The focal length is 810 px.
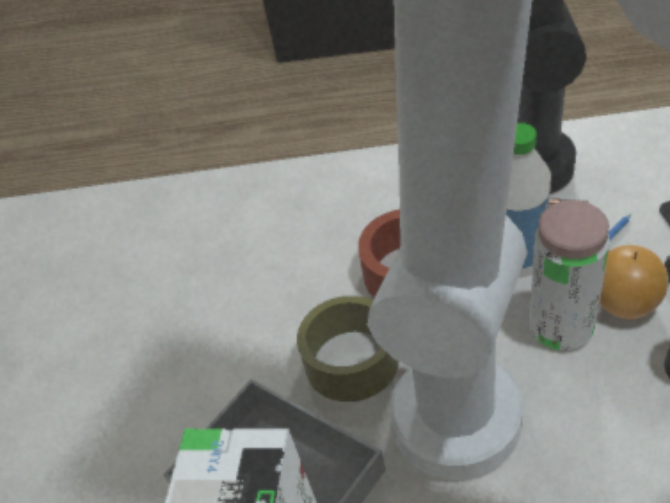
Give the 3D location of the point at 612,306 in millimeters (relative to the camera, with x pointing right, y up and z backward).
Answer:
(273, -54, -767)

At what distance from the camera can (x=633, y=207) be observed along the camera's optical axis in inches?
35.41

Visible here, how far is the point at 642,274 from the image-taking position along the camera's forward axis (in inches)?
29.43

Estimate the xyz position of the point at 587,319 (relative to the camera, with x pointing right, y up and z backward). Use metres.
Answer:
(0.240, -0.064, -0.743)

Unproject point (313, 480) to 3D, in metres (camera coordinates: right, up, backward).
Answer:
(-0.019, -0.206, -0.725)

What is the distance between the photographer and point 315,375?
76.6 cm

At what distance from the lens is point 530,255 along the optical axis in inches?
32.61

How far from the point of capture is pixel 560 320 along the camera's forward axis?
74.1 cm

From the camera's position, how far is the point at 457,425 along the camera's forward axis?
68.1 cm

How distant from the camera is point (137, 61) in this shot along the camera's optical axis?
2.382 meters

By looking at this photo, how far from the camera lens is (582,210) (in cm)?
69.9

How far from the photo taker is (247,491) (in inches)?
16.16
